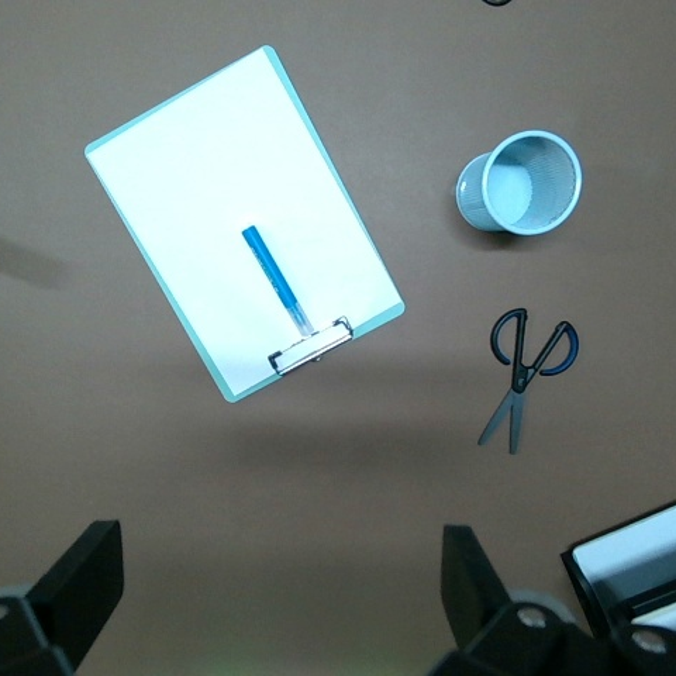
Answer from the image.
Depth-wise, along the approach, the blue marker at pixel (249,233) lies in front of the fingers by 41.8 cm.
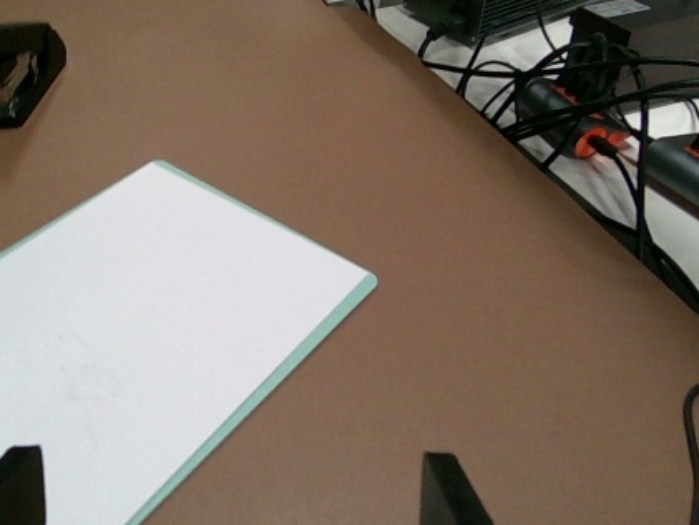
Depth-wise, along the approach, the clipboard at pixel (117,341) lies in front of the fingers by 22.3 cm.
